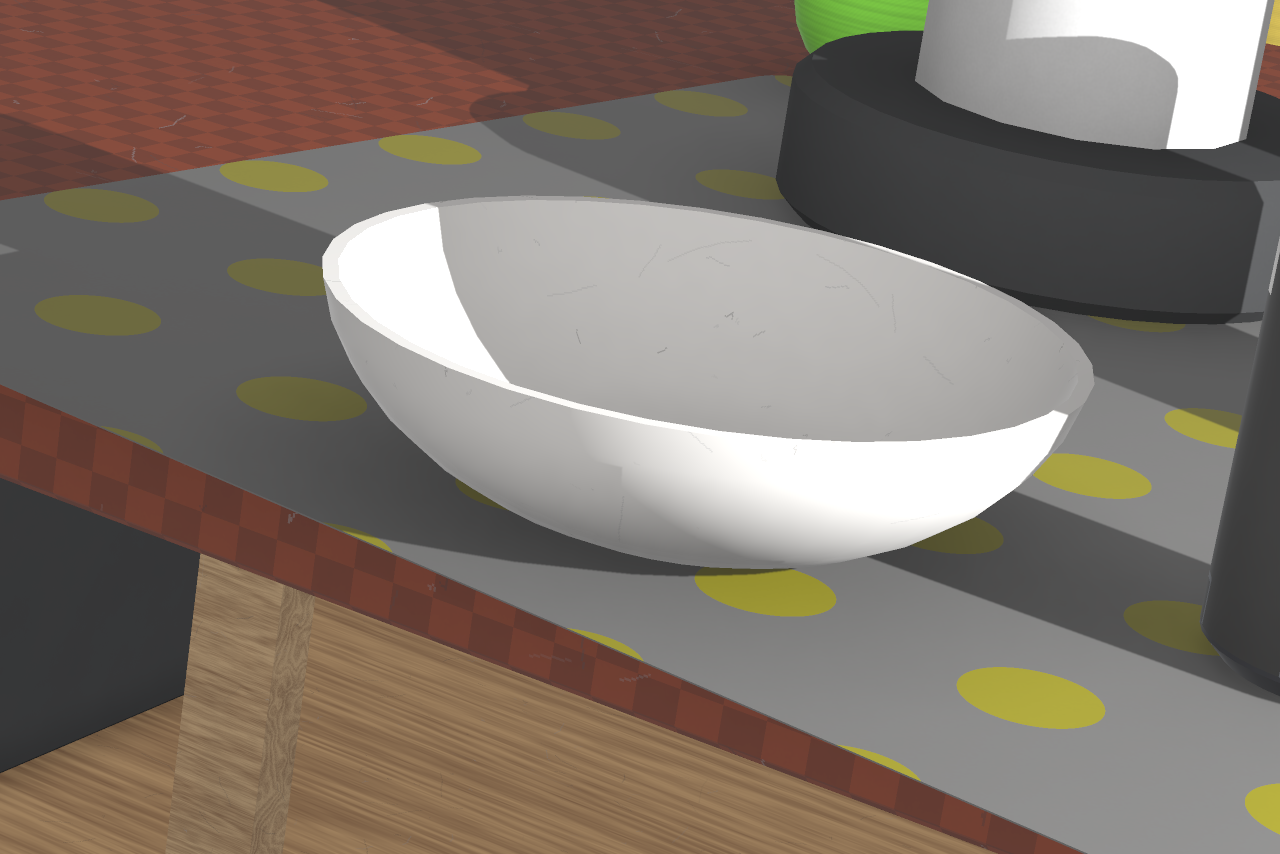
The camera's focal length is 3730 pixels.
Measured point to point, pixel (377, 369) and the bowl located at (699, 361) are 11 cm apart.
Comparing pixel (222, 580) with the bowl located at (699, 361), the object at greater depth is pixel (222, 580).
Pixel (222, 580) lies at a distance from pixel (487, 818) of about 37 cm.
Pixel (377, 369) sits 65 cm from the camera.
